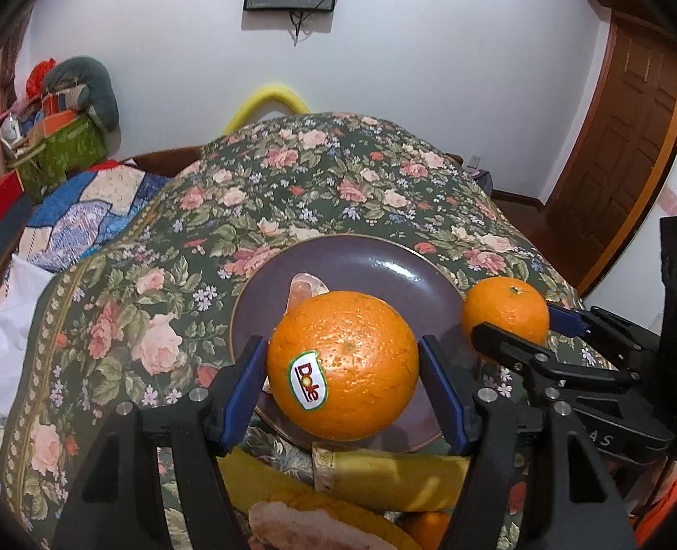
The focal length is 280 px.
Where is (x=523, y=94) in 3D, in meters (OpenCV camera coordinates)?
(1.166, -1.139, 1.161)

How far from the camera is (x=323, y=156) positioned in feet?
1.466

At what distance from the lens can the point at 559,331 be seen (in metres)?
0.148

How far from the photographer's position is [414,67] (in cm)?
107.2

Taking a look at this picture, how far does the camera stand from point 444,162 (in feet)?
1.772

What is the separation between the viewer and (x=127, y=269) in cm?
22.2

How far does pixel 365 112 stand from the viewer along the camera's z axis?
4.111 feet

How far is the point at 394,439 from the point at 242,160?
473mm

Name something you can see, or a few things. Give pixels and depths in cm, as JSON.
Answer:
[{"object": "plate", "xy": [388, 267], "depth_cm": 25.3}]

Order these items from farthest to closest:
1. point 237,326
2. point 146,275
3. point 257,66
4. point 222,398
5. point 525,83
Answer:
point 525,83
point 257,66
point 146,275
point 237,326
point 222,398

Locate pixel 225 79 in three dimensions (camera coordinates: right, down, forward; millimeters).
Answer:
(-549, -929, 988)

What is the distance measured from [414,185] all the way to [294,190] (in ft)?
0.706

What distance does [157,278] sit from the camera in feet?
0.688

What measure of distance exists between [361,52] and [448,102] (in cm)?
56.9

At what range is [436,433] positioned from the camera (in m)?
0.155

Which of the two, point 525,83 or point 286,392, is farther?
point 525,83

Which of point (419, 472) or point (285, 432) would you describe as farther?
point (285, 432)

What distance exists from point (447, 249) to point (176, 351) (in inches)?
11.94
